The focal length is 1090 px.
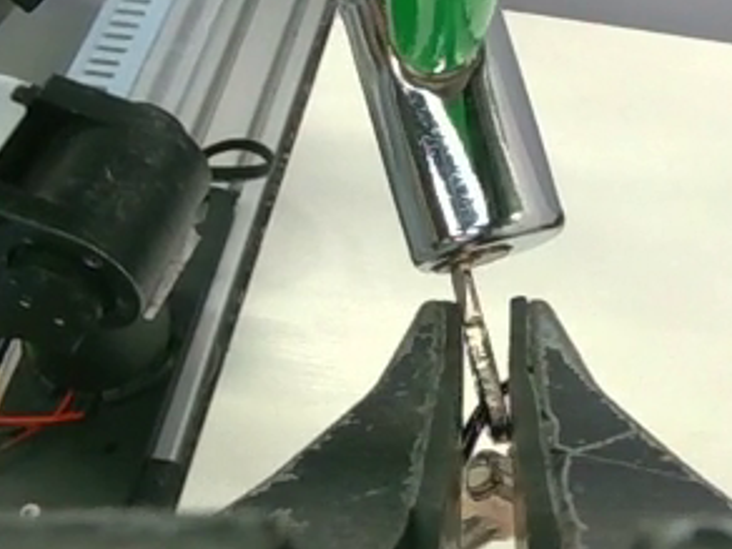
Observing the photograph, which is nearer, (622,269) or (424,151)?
(424,151)

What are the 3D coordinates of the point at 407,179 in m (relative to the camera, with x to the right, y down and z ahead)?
(0.006, -0.013, 0.141)

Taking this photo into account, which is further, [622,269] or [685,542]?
[622,269]

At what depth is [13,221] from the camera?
0.390m

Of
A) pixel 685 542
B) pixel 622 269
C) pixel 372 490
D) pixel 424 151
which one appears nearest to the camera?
pixel 685 542

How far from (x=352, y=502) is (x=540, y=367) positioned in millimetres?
39

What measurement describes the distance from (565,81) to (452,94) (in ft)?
1.683

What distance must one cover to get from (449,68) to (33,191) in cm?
29.5

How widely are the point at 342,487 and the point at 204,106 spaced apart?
1.805 feet

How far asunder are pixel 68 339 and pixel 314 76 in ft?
0.847

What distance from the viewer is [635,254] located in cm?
55.5

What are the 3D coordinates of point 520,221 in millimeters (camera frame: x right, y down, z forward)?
(20, -7, 138)

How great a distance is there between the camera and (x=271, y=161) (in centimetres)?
59.1

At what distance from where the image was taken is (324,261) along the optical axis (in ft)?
1.824

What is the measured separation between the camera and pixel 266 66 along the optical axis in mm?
634

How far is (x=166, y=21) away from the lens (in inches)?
25.80

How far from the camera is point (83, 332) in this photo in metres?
0.427

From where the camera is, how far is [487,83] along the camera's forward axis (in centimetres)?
13.7

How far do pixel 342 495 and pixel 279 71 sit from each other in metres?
0.567

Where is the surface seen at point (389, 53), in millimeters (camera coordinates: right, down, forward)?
(3, -28, 138)

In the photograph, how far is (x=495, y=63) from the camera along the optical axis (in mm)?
138

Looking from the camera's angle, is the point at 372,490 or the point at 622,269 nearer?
the point at 372,490

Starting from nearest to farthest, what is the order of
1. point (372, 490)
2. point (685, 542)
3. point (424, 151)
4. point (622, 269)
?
point (685, 542)
point (372, 490)
point (424, 151)
point (622, 269)
